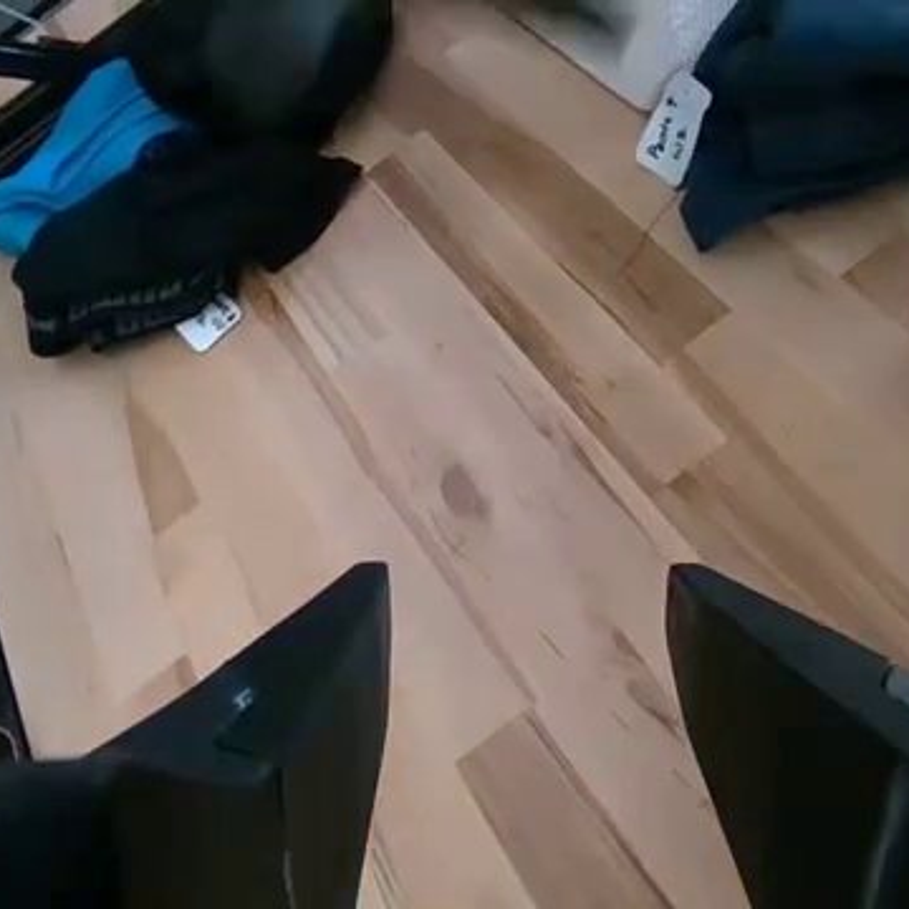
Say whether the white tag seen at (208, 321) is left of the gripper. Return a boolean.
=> true
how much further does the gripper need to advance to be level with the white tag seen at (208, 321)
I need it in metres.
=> Estimated 0.40 m.
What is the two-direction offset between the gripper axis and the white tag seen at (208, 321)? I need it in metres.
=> You'd move 0.17 m to the left and 0.04 m down.
